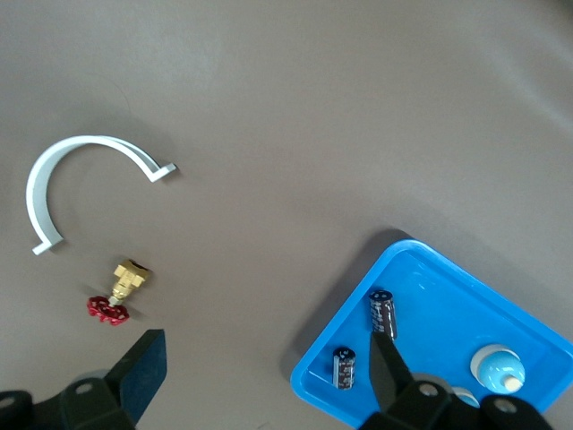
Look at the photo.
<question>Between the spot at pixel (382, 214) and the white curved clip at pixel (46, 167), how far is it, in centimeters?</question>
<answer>roughly 41 cm</answer>
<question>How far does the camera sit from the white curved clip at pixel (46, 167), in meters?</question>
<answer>roughly 0.40 m</answer>
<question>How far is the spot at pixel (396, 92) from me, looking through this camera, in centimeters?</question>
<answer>roughly 40 cm</answer>
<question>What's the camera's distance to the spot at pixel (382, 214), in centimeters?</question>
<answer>roughly 44 cm</answer>
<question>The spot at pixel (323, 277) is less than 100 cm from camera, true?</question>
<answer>yes</answer>
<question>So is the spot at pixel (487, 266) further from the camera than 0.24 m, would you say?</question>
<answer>yes</answer>
